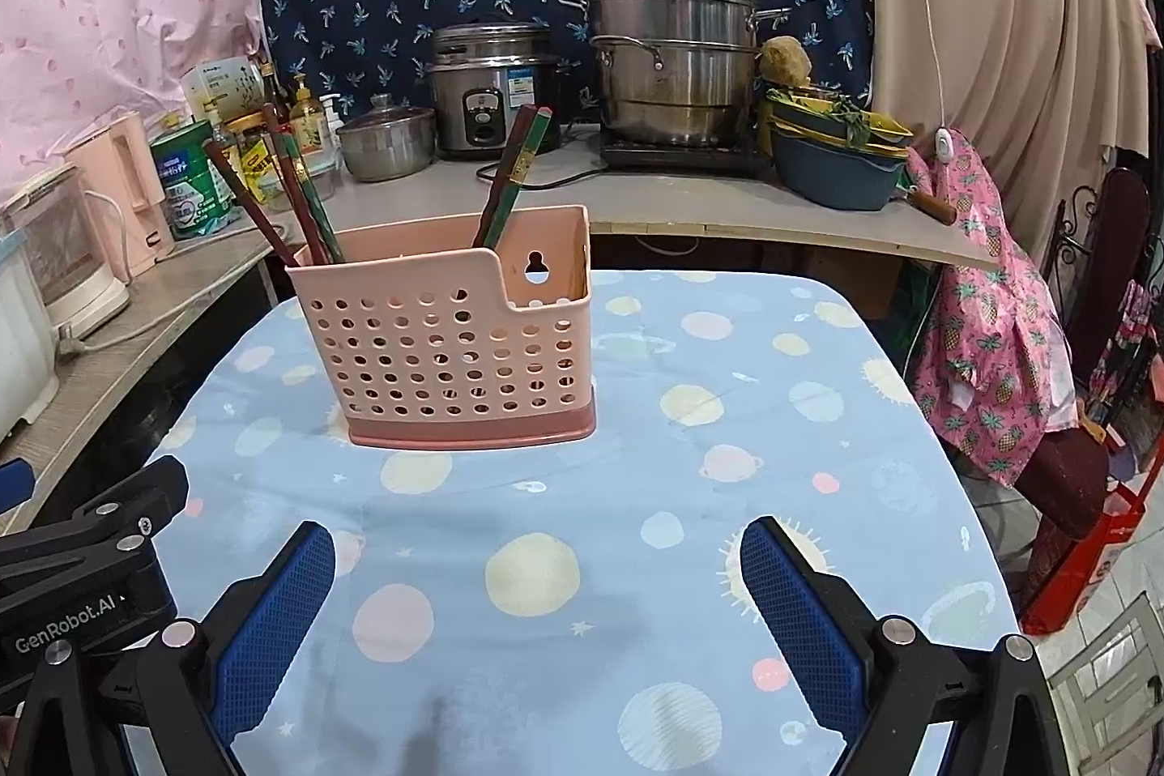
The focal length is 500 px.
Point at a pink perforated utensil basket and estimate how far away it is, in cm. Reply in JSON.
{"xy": [446, 345], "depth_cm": 29.8}
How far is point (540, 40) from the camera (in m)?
0.75
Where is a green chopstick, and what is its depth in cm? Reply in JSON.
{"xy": [545, 115], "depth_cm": 21.4}
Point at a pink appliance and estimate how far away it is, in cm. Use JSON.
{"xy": [131, 250], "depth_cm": 54.8}
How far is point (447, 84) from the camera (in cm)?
76.3
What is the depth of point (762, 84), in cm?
74.2
